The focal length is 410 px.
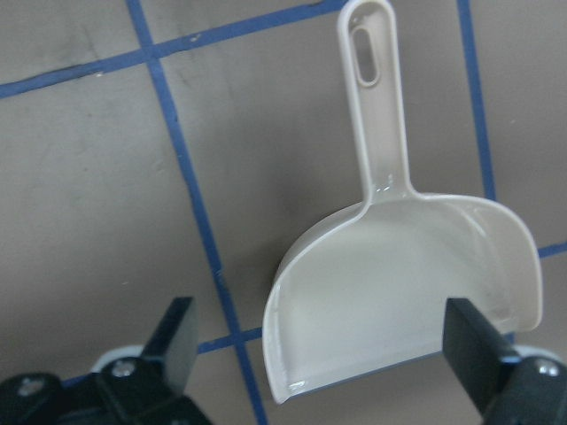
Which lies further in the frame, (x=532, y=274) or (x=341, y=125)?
(x=532, y=274)

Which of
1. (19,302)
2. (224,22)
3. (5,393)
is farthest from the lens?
(19,302)

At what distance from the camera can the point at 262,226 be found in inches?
13.11

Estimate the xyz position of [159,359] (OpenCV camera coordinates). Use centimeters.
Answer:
(-3.3, 3.8, 10.6)

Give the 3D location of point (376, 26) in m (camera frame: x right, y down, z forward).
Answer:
(0.067, -0.141, 0.310)

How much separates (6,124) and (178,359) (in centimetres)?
28.2

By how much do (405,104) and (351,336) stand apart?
0.651ft

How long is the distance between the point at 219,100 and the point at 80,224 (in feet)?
0.485

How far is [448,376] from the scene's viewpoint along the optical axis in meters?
0.366

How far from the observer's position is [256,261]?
338 millimetres

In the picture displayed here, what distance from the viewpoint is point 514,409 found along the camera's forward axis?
8.9 cm

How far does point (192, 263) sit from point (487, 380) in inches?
10.17

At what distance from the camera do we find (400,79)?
1.048 ft

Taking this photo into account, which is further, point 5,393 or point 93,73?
point 93,73

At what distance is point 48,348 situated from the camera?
33.9 cm

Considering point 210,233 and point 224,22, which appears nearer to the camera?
point 224,22

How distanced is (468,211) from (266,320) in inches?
7.45

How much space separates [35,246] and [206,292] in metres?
0.139

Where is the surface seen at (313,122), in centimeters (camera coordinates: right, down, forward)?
(2.0, -7.0, 32.1)

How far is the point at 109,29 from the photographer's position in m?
0.299

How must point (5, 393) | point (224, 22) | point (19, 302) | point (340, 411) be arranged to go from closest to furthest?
point (5, 393), point (224, 22), point (19, 302), point (340, 411)

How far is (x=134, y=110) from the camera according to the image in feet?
1.019

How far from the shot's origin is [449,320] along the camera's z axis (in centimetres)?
13.9
